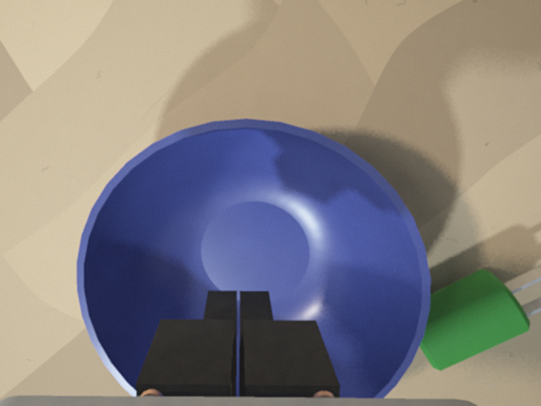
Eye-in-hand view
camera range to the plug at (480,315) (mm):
187
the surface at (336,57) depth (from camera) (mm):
193
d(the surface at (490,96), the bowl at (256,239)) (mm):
121
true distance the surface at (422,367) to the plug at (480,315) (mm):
58
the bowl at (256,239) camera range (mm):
211
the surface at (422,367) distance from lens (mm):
229
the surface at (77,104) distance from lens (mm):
202
